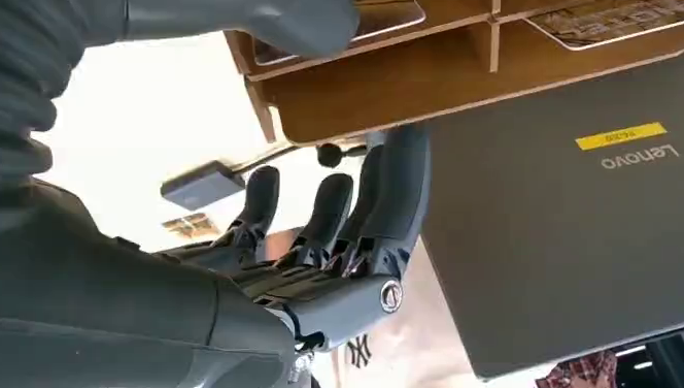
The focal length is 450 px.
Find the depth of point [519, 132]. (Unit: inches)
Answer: 14.2 inches
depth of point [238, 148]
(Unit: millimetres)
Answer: 428 millimetres
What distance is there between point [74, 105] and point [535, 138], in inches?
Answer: 13.8 inches
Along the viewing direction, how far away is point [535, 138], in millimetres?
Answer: 357 millimetres
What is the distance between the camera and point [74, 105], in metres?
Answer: 0.323 metres
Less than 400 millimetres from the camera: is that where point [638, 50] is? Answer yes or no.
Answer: Yes
